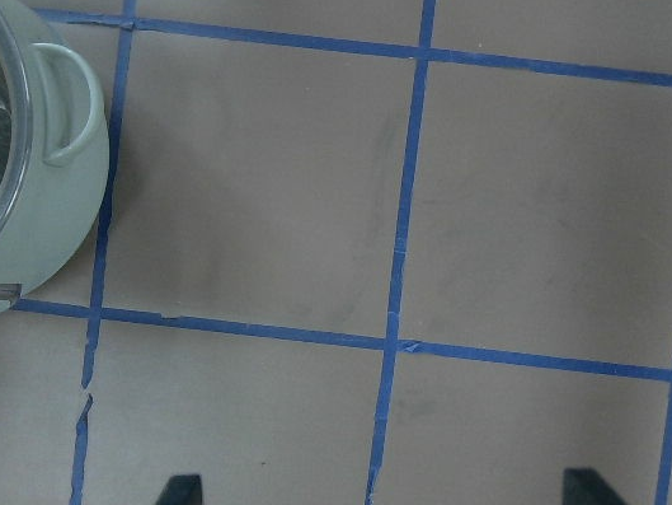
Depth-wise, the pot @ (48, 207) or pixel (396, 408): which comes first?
The pot @ (48, 207)
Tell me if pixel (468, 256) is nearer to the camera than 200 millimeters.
No
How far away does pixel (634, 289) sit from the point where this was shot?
480 millimeters
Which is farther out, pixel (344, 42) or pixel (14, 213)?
Pixel (344, 42)
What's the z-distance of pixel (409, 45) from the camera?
482 millimeters
